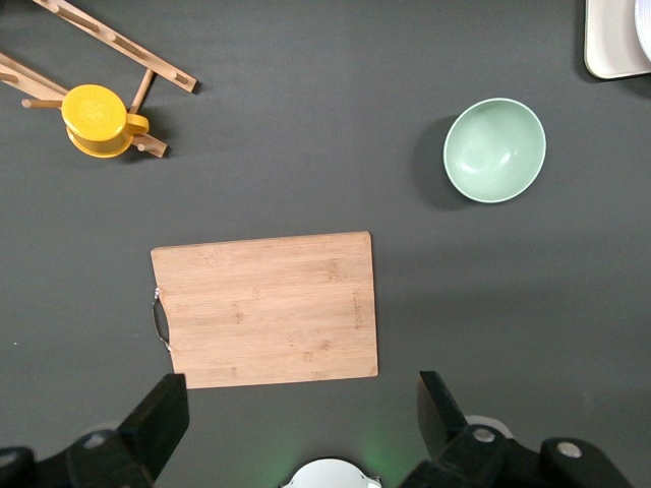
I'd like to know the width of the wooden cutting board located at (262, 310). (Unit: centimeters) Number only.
32.4
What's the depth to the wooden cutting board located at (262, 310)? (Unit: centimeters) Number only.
61.4
